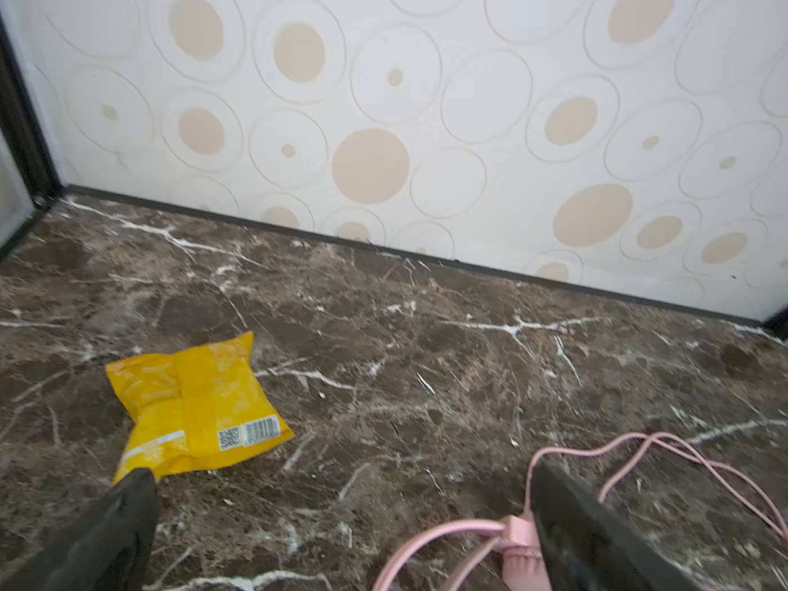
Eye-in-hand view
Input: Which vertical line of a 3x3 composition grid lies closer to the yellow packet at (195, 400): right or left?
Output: Left.
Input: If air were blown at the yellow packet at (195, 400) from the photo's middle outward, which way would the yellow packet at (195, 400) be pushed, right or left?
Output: Left.
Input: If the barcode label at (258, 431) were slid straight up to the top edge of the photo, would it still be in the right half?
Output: No.
